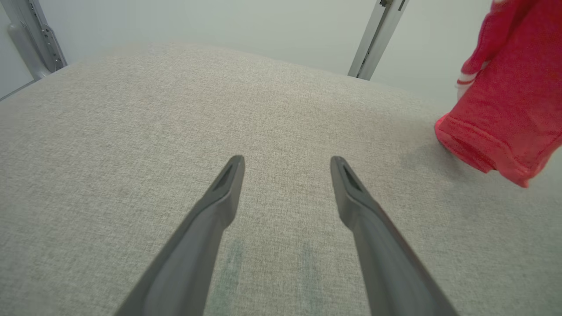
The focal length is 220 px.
Comparing the point at <451, 206> with the point at <100, 211>, the nearer to the camera is the point at <100, 211>.
In the real scene, the point at <451, 206> and the point at <315, 220> are separated by 13.8 cm, point to point.
The point at <306, 260> appears at a camera distance of 14.5 cm.
Along the optical axis, the point at <471, 128> lies beyond the point at <315, 220> by 5.7 cm.
Of the point at <387, 278> and the point at <73, 123>, the camera is closer to the point at <387, 278>.
The point at <73, 123> and the point at <100, 211> sit about 10.8 cm from each other.
